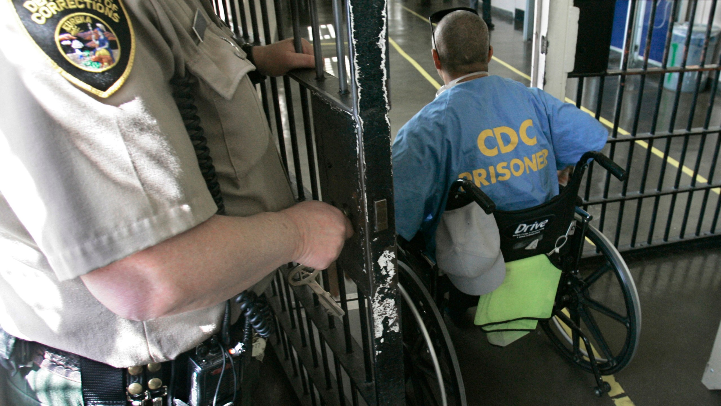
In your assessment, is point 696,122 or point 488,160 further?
point 696,122

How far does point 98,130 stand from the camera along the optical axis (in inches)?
24.2

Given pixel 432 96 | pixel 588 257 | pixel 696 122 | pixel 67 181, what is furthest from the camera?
pixel 432 96

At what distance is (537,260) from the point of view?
175 centimetres

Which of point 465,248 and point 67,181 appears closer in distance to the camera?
point 67,181

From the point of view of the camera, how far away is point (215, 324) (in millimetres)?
990

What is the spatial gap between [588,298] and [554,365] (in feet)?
1.54

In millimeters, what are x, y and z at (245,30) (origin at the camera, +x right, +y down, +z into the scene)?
(-354, -529, 1492)

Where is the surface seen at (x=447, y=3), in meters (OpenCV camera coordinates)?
(2.45, -5.63, 13.69)

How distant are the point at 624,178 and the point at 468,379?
1137 millimetres

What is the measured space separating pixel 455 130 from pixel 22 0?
1356 mm

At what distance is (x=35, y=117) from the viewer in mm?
594

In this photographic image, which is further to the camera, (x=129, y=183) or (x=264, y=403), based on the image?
(x=264, y=403)

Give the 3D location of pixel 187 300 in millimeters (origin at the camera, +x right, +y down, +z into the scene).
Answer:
(-255, 144, 718)

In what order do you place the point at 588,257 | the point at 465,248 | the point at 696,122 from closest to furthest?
1. the point at 465,248
2. the point at 588,257
3. the point at 696,122

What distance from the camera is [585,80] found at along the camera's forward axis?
6.93 m

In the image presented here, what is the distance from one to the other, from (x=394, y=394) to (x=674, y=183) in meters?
3.33

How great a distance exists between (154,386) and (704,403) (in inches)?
84.8

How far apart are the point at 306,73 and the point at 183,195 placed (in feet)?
1.71

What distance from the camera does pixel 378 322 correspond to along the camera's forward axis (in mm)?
1006

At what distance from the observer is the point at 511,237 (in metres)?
1.68

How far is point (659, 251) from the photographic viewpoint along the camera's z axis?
9.71ft

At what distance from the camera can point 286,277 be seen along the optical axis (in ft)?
5.09
